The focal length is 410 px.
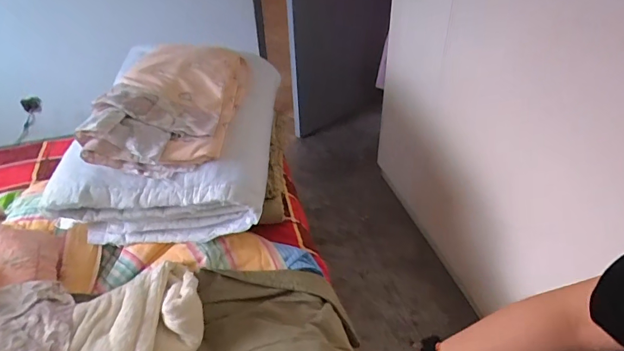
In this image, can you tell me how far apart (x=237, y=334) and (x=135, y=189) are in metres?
0.396

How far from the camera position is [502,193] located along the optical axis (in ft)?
3.109

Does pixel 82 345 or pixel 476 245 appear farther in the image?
pixel 476 245

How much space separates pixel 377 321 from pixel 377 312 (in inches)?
3.23

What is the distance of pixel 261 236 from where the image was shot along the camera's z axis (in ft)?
3.649

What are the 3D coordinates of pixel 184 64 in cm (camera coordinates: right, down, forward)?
(-36.9, -32.1, 119.1)

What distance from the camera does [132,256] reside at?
1029mm

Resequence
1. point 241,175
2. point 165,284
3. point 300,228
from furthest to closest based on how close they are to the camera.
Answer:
point 300,228
point 241,175
point 165,284

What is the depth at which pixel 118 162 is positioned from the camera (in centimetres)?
94.0

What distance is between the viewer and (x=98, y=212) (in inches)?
37.30

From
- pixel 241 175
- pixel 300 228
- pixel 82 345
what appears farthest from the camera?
pixel 300 228

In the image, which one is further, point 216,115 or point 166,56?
point 166,56

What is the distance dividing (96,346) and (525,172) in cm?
92.6

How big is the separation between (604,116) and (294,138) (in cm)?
172.1

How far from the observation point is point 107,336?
785 millimetres

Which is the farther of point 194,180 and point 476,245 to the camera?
point 476,245

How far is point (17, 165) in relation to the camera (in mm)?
1450

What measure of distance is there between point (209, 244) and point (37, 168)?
0.868 m

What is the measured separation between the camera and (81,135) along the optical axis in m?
0.911

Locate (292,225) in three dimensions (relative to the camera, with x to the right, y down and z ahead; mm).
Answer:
(-56, 142, 1160)

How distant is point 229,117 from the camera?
3.530 feet

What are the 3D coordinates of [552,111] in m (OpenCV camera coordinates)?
(0.435, -0.117, 0.745)

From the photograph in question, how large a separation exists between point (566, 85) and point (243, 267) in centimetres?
77.3
